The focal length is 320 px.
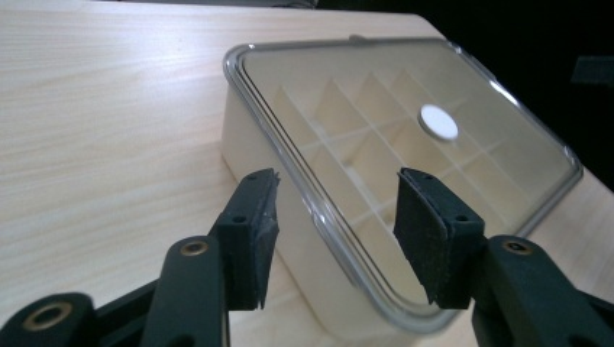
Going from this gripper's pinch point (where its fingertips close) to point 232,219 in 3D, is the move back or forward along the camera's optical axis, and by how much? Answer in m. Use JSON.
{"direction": "back", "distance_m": 0.041}

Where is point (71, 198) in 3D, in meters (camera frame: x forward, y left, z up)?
(0.199, 0.150, -0.016)

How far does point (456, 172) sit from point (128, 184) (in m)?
0.265

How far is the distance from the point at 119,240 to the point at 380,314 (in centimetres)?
16.0

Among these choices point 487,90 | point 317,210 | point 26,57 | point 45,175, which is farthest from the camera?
point 487,90

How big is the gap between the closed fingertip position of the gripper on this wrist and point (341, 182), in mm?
120

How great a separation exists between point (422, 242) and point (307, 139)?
172mm

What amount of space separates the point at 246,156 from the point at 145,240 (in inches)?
3.30

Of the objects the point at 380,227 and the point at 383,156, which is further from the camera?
the point at 383,156

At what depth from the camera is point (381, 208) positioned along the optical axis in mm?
220

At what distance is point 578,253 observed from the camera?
36.1 cm

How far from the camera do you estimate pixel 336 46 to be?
0.264 m

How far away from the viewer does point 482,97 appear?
1.132 ft

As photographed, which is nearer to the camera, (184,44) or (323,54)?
(323,54)

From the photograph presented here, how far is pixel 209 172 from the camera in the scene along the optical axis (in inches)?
9.64

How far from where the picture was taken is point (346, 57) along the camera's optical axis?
28.0 cm

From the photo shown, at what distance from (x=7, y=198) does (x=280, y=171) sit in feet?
0.537

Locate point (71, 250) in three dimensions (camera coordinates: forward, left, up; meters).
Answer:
(0.182, 0.138, -0.045)

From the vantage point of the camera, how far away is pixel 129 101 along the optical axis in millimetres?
256

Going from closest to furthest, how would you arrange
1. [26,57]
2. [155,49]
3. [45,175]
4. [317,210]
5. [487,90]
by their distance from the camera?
1. [317,210]
2. [45,175]
3. [26,57]
4. [155,49]
5. [487,90]

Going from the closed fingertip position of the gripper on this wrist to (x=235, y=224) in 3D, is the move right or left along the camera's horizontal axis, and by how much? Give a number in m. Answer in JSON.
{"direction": "left", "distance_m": 0.026}

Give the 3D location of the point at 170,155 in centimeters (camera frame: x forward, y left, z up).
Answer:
(24.1, 10.5, 1.4)

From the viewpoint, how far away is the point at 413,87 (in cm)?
35.2

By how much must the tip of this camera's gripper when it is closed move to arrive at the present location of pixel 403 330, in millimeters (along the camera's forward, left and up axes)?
(29, -34, -64)

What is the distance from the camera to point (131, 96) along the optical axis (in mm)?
261

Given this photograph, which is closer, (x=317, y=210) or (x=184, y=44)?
(x=317, y=210)
